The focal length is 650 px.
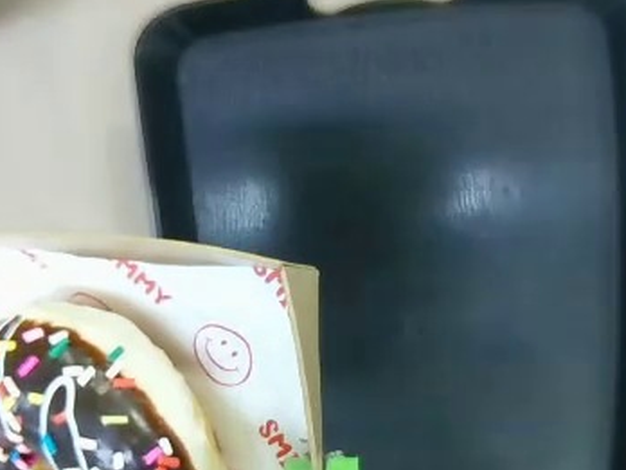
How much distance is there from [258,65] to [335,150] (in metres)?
0.067

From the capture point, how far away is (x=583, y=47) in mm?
343

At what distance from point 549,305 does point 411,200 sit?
10.3cm

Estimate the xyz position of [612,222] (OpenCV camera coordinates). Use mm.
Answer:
(175, -11, 356)

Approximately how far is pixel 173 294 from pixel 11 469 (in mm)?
63

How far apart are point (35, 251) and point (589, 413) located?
0.346 m

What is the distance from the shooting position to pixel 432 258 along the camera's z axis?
0.374 meters

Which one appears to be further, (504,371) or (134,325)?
(504,371)

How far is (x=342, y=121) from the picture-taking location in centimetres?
36.9

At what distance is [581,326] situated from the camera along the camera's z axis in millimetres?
368

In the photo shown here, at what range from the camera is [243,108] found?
1.233ft

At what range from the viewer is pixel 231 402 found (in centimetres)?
14.9

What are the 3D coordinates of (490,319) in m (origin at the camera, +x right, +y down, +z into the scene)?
(0.105, 0.049, 0.375)

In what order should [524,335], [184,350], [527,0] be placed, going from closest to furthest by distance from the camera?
[184,350] → [527,0] → [524,335]

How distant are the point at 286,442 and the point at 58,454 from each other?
55mm

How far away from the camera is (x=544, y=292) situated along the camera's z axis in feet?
1.207

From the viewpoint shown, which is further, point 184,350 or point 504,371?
point 504,371

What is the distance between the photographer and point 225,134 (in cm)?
37.9

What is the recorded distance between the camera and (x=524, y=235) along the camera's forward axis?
0.365 metres

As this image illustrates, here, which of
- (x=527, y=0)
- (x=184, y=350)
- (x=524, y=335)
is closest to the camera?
(x=184, y=350)

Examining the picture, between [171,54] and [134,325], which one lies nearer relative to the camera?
[134,325]

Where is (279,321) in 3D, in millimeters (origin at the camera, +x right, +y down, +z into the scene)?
(-7, 19, 143)

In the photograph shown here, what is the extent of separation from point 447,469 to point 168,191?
0.245 metres
